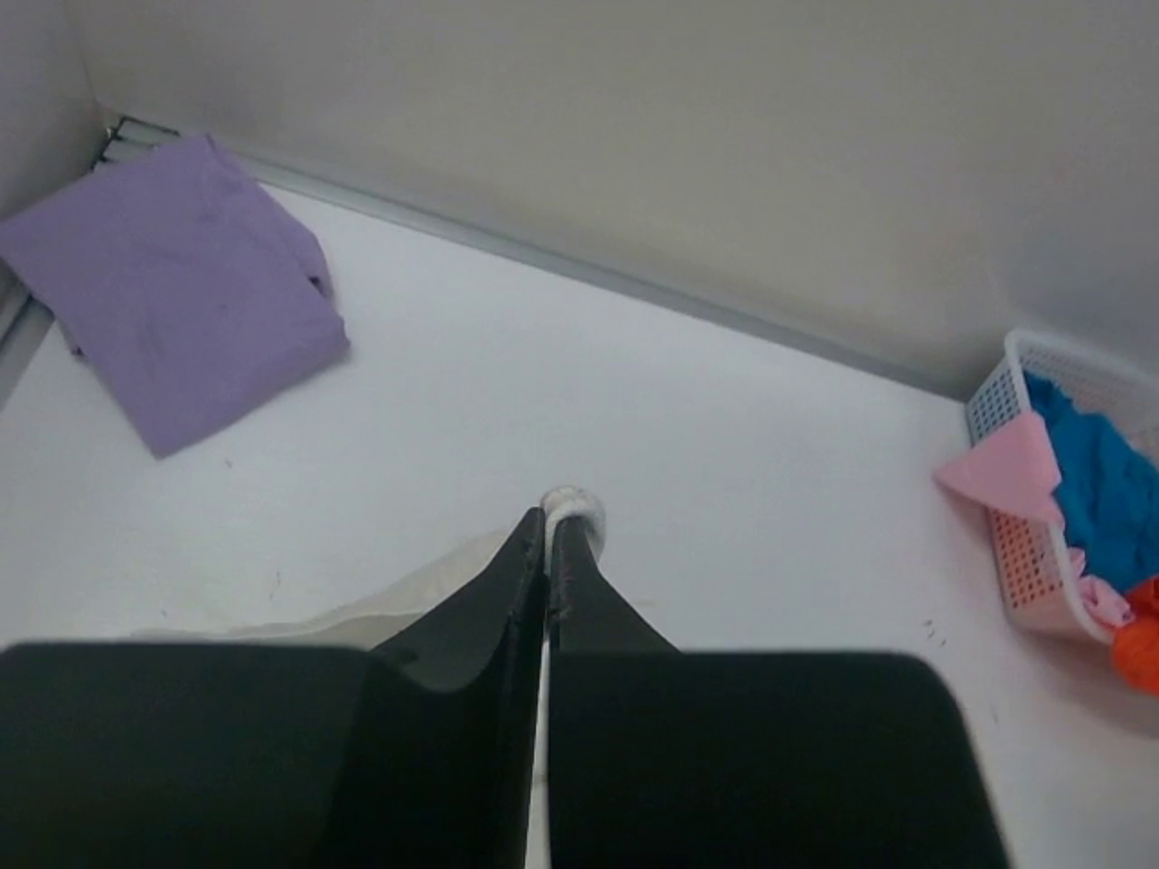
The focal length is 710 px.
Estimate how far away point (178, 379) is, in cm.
52.6
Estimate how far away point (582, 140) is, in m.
0.626
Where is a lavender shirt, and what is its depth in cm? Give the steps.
Position in the image: (183, 292)
Opposite edges: (71, 348), (293, 219)
Apparent span = sqrt((293 - 71)^2 + (348 - 219)^2) = 257 px
Actual span ≈ 19.8 cm
Distance from the camera = focal length * actual span / apparent span = 710 * 19.8 / 257 = 54.7 cm
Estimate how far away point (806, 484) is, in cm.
71.4
